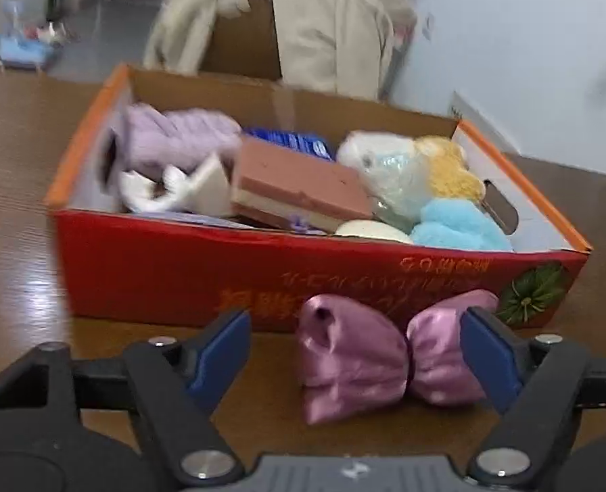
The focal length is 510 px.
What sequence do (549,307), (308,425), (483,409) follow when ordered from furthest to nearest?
(549,307), (483,409), (308,425)

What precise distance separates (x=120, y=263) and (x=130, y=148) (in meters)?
0.15

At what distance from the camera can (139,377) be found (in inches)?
3.48

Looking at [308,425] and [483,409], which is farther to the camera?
[483,409]

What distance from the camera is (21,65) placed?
7.410ft

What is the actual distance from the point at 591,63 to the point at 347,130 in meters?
0.74

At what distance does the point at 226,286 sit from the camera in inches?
10.24

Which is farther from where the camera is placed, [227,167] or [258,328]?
[227,167]

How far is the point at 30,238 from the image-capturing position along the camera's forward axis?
0.30 metres

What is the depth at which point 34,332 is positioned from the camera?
24.4 cm

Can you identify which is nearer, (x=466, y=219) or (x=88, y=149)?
(x=88, y=149)

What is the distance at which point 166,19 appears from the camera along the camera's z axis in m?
0.91

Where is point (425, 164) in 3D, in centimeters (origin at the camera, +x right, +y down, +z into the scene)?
(9.4, -6.2, 37.5)

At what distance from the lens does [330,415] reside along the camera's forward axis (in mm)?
244

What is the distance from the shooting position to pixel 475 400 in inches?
9.90

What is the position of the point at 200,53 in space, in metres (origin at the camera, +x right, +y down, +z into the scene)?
(-0.215, -0.384, 0.959)

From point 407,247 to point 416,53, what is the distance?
171.7 cm

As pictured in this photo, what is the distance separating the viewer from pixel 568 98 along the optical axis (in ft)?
3.13

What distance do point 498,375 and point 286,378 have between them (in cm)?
17.0

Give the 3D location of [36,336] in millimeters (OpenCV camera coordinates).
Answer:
(-143, 51, 242)

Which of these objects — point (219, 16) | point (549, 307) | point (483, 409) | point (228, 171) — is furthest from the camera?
point (219, 16)

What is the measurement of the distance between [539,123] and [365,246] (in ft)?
3.22
